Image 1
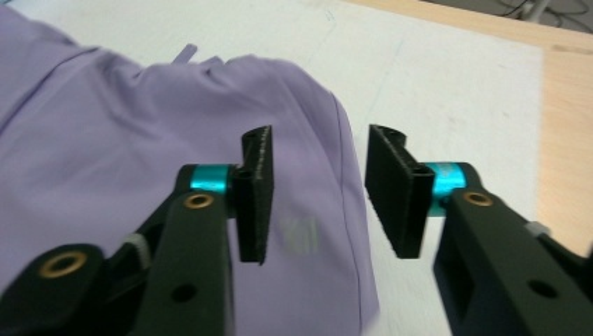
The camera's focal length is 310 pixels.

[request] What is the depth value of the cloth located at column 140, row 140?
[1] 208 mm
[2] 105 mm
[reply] 1
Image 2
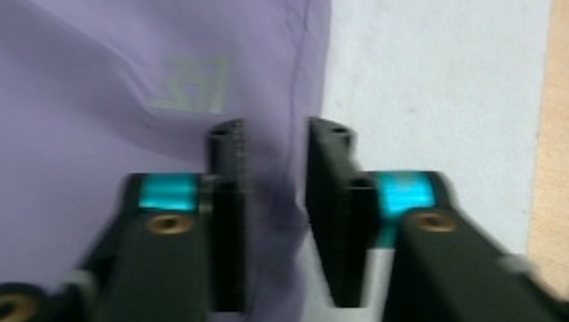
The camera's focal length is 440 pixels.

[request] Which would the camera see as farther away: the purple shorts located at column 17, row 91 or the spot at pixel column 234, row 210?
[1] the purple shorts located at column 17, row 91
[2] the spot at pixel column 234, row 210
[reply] 1
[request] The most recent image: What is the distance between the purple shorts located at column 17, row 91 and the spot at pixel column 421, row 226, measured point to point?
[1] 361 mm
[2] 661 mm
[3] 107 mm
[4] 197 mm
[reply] 3
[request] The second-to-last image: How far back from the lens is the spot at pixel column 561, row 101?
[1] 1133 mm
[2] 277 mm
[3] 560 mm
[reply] 2
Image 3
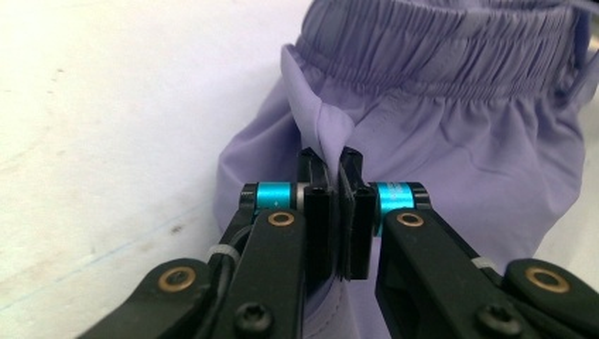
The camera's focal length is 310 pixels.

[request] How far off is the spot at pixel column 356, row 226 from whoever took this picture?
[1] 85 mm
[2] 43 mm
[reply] 1
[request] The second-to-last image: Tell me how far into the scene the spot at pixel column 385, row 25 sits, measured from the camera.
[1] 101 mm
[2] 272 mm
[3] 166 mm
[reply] 3
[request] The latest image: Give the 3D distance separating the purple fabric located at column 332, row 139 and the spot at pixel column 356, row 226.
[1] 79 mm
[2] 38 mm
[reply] 2
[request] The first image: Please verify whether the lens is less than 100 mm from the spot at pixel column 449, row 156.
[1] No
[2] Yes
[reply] 1
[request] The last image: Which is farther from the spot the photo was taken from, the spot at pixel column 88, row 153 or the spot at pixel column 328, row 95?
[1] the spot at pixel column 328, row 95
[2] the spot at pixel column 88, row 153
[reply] 1
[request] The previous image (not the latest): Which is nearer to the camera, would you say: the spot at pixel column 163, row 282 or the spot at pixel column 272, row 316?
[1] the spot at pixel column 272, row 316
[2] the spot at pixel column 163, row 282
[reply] 2
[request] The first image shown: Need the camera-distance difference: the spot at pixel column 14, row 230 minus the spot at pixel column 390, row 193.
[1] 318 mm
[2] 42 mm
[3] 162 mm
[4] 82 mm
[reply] 4
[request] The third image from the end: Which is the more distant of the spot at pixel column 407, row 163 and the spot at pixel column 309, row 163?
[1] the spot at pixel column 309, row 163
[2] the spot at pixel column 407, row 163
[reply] 1
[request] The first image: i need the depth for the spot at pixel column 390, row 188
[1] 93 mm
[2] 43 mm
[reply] 1
